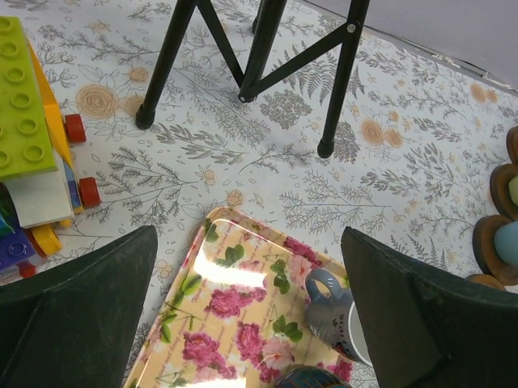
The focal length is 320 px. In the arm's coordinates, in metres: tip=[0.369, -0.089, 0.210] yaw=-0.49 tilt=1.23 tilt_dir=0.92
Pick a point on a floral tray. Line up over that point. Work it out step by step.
Floral tray: pixel (229, 323)
Where the gripper would land: (180, 267)
Offset right in the image ≈ 0.053 m
Offset up in the image ≈ -0.051 m
Image right, in the arm's axes = (cos(yaw), sin(yaw)) = (cos(-0.49), sin(-0.49)) = (0.882, -0.471)
Image up, in the arm's axes = (-sin(yaw), cos(yaw)) = (0.471, 0.882)
Move = offset right × image right + offset up × image up = 0.053 × (0.882, -0.471) + (-0.051) × (0.471, 0.882) = (0.023, -0.070) m
New position = tip + move = (0.369, -0.089) + (0.023, -0.070) = (0.392, -0.159) m
Length of the move = √(0.023² + (-0.070)²) = 0.074 m
Already lined up (within 0.02 m)? 0.074 ≥ 0.02, so no
